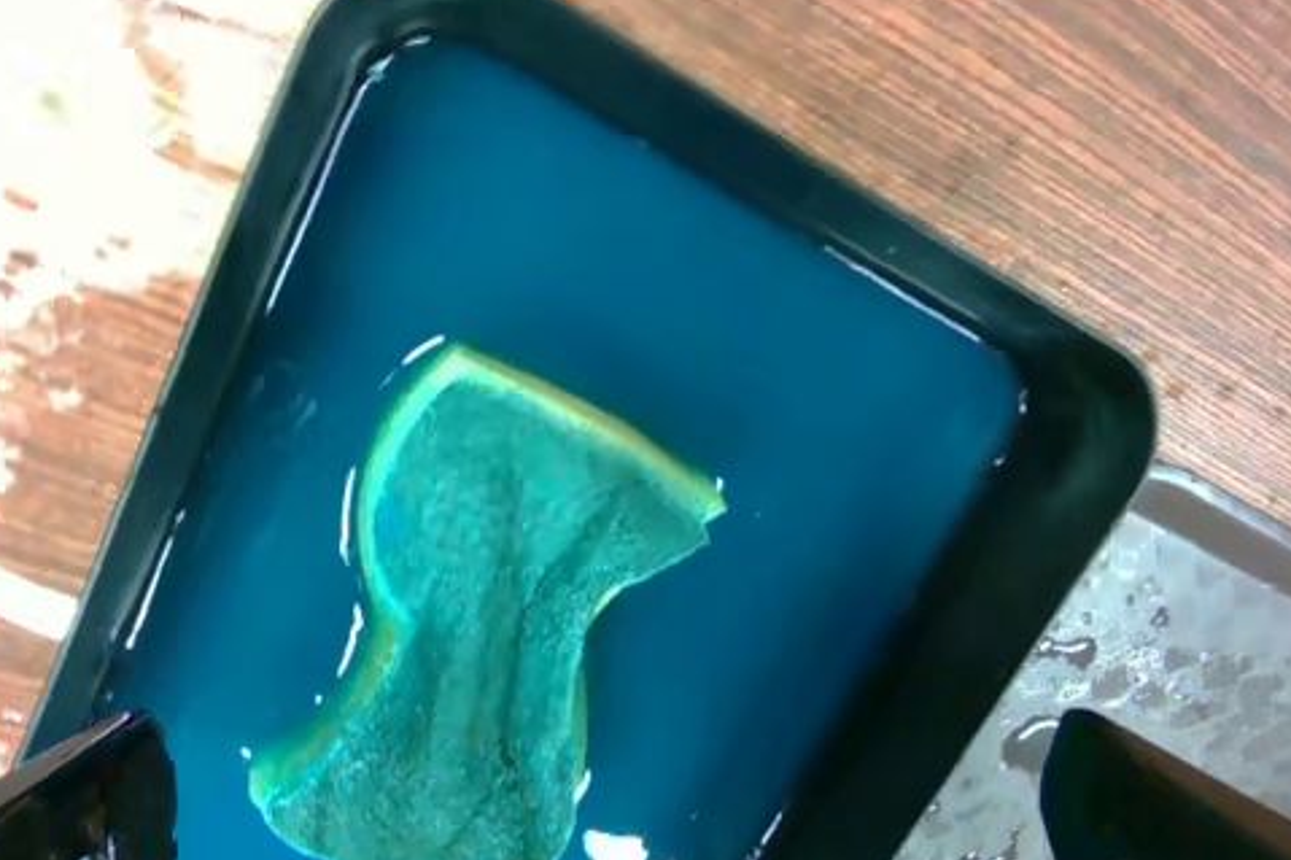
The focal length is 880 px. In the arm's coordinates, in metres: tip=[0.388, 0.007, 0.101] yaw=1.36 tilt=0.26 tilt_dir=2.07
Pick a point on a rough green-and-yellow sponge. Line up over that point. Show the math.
Rough green-and-yellow sponge: pixel (529, 510)
Going straight down, the gripper lands at: (524, 509)
Offset right in the image: about 0.001 m
Offset up in the image: about 0.000 m
Image right, in the arm's axes = (cos(yaw), sin(yaw)) = (cos(1.36), sin(1.36)) = (0.209, 0.978)
Image up, in the arm's axes = (-sin(yaw), cos(yaw)) = (-0.978, 0.209)
Move = offset right * image right + offset up * image up = 0.001 * (0.209, 0.978) + 0.000 * (-0.978, 0.209) = (0.000, 0.001) m
Goal = tip + move = (0.388, 0.007) + (0.000, 0.001) = (0.388, 0.008) m
Distance to move = sqrt(0.000^2 + 0.001^2) = 0.001 m
Already lined up (within 0.02 m)? 0.001 < 0.02, so yes
